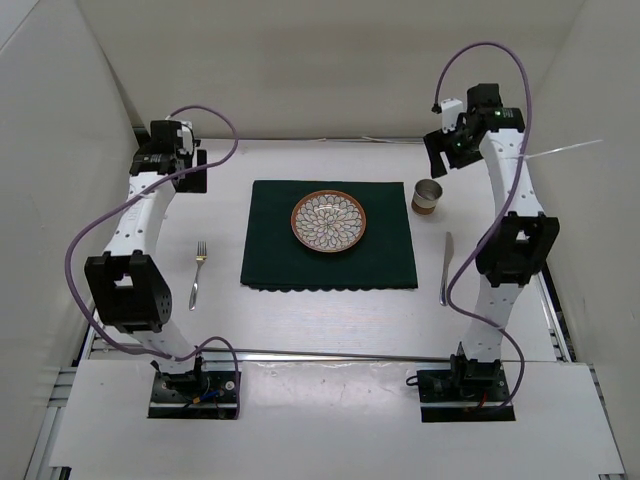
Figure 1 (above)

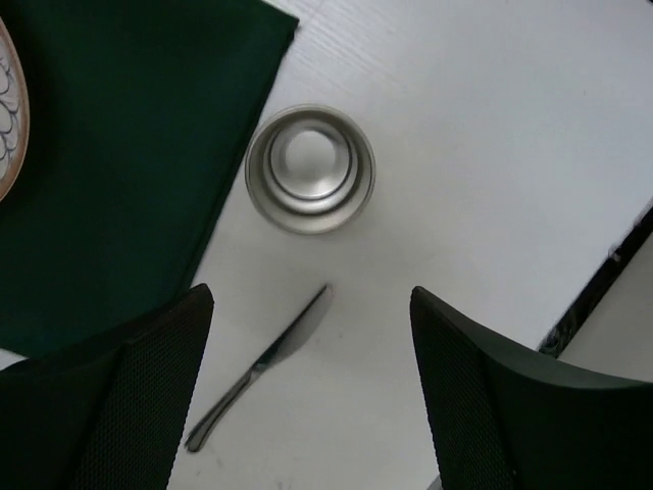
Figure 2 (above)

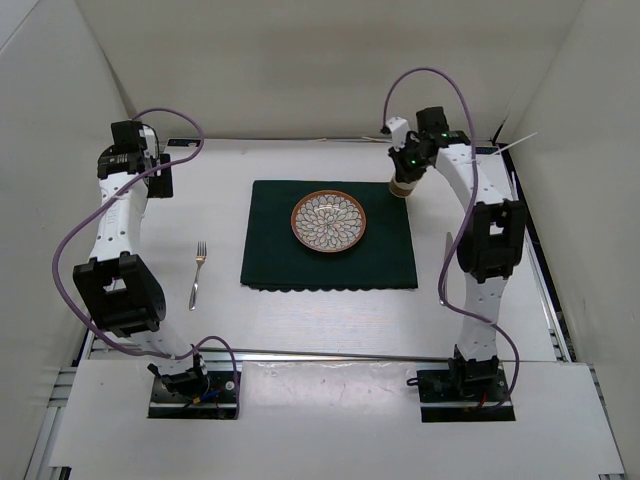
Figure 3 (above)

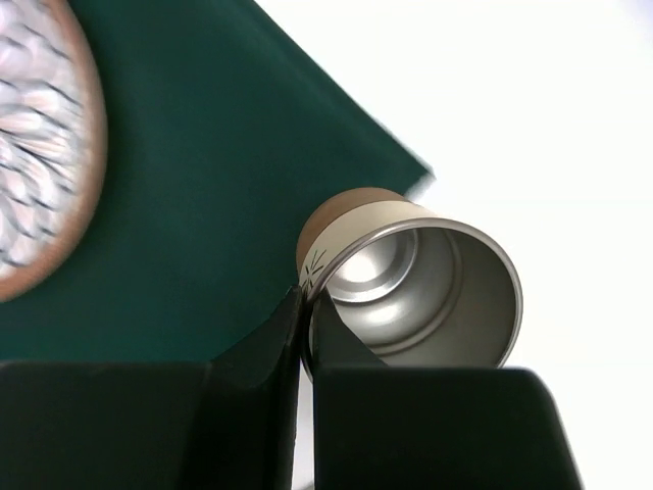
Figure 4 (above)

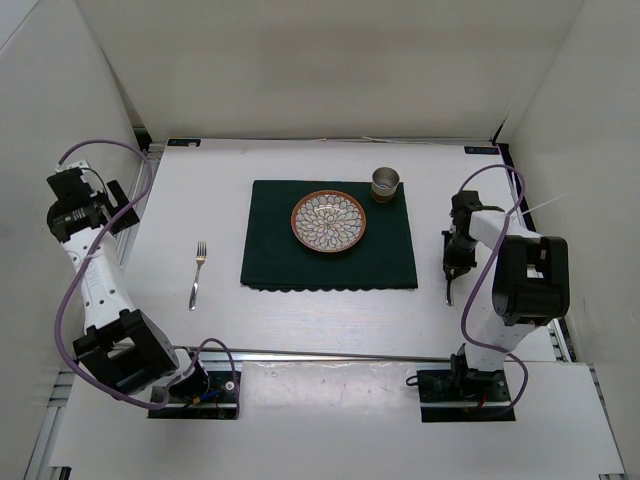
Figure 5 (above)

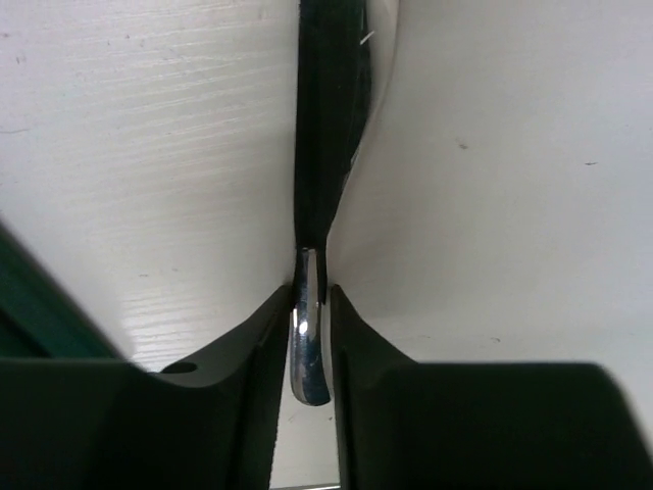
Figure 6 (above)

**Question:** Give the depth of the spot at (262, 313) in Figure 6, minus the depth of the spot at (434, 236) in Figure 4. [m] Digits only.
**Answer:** -0.064

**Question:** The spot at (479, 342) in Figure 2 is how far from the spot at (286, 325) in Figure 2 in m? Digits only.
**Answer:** 0.281

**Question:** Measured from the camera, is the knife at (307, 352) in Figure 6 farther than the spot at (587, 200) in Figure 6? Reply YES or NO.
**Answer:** YES

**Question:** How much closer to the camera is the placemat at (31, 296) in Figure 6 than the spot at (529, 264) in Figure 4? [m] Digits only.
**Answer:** 0.125

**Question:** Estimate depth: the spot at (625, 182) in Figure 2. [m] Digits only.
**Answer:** 0.335

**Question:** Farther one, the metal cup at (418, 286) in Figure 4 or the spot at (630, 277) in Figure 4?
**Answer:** spot at (630, 277) in Figure 4

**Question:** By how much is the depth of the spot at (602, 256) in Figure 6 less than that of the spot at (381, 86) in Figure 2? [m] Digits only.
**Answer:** 0.154

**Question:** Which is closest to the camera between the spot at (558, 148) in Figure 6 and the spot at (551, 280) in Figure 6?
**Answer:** spot at (558, 148) in Figure 6

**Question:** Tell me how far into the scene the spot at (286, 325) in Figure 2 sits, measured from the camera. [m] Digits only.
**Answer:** 0.360

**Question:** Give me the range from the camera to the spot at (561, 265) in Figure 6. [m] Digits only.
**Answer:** 0.148

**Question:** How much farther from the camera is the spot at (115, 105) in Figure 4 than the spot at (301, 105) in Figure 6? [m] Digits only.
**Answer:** 0.123

